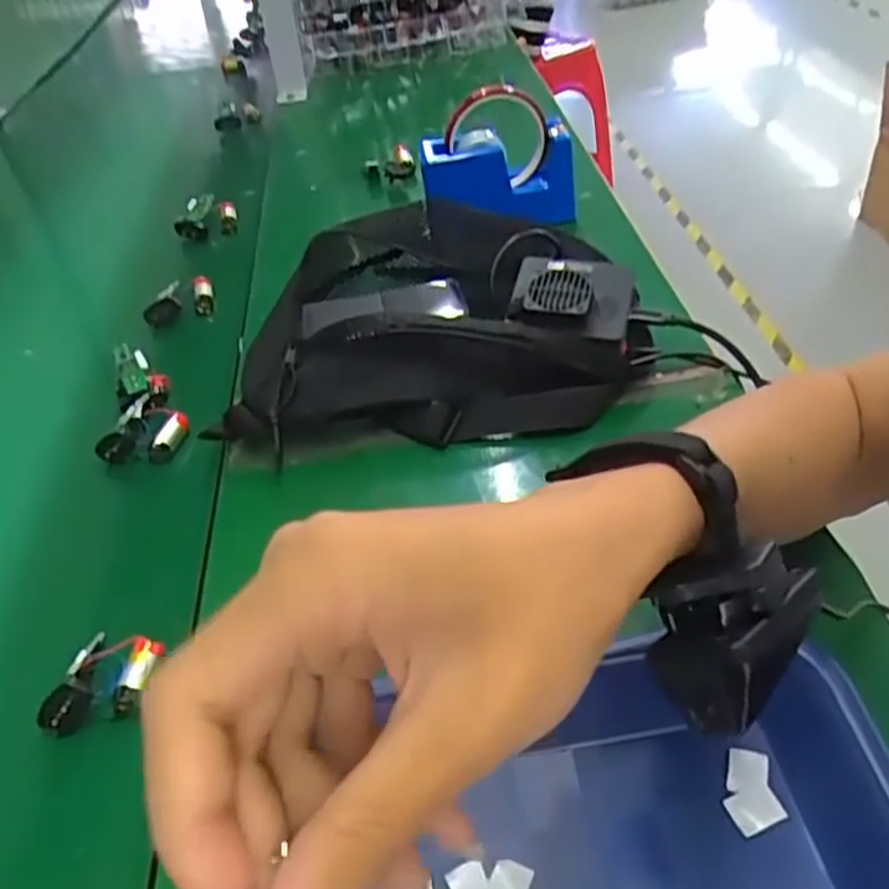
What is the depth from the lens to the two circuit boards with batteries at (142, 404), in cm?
55.3
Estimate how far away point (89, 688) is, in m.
0.375
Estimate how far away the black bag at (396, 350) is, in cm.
55.0
